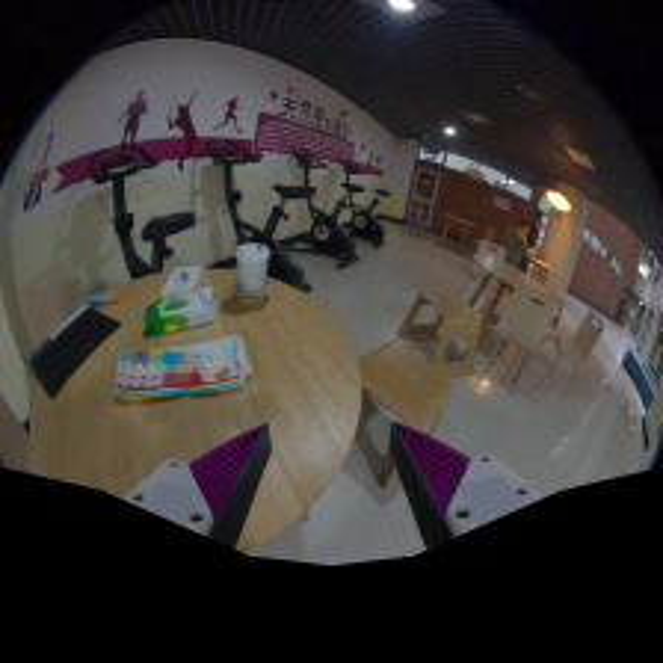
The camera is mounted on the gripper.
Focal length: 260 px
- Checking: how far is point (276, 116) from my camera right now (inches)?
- ~89.5 inches.
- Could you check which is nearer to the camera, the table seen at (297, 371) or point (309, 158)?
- The table seen at (297, 371).
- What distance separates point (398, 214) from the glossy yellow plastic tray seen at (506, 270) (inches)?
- Glossy yellow plastic tray not visible.
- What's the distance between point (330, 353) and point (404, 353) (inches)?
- ~28.7 inches.
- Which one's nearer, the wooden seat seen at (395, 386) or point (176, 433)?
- Point (176, 433).
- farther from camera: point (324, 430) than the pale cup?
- No.
